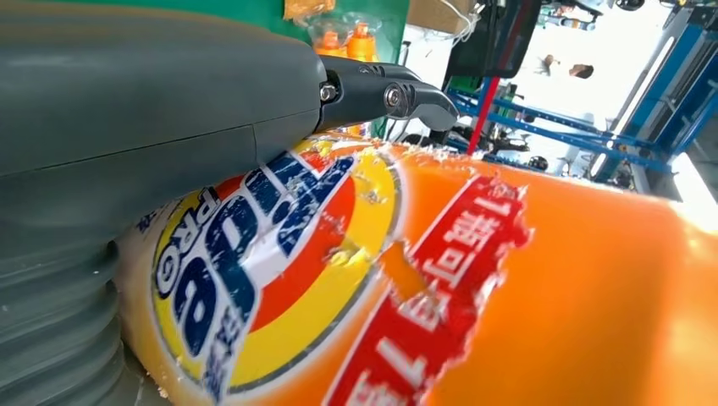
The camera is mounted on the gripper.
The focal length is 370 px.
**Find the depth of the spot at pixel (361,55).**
525 millimetres

